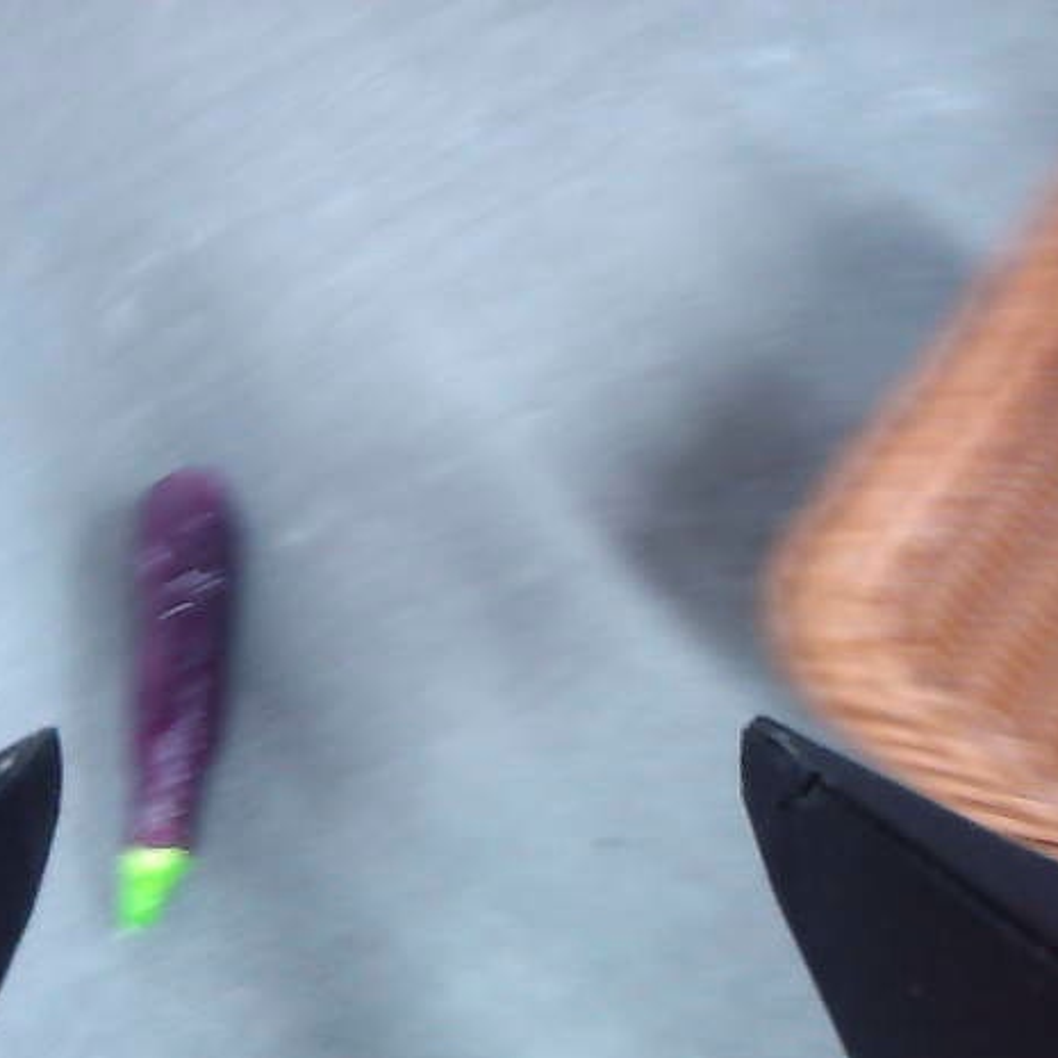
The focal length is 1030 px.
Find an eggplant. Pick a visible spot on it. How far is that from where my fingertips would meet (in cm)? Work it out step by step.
Where the fingertips would meet: pixel (405, 756), depth ≈ 13.3 cm
Eggplant: pixel (178, 660), depth ≈ 38.2 cm
Forward = object depth − fingertip depth = 38.2 − 13.3 = 24.9 cm
Right of the fingertips ≈ -8.4 cm
Down from the fingertips ≈ 1.5 cm
Distance = √(forward² + right² + down²) = √(24.9² + (-8.4)² + 1.5²) = 26.3 cm
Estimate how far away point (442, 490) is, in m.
0.435
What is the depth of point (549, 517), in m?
0.427
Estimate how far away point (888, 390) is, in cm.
43.1
